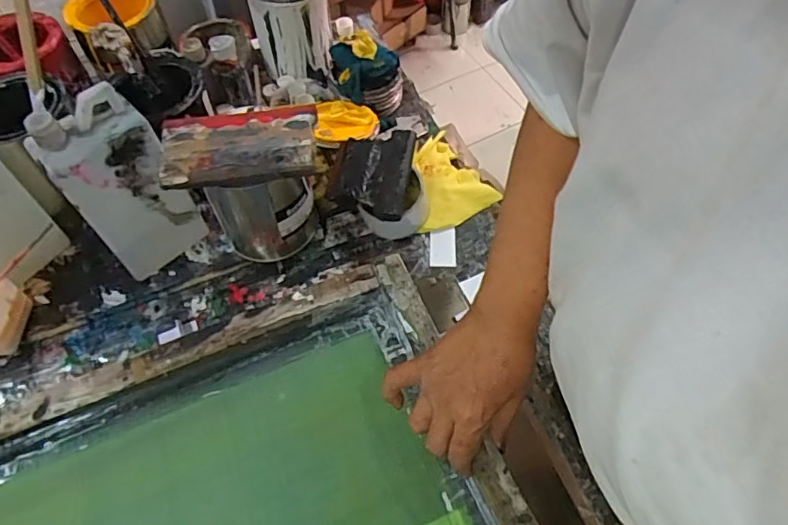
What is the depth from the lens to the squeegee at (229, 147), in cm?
54.9
